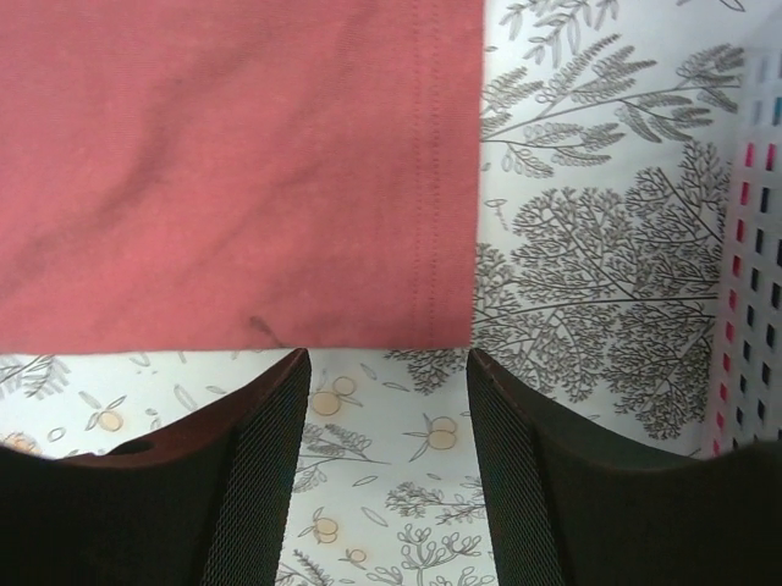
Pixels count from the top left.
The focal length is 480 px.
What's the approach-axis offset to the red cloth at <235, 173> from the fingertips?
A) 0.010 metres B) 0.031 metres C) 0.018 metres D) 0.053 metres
D)

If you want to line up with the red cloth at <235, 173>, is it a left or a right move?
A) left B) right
A)

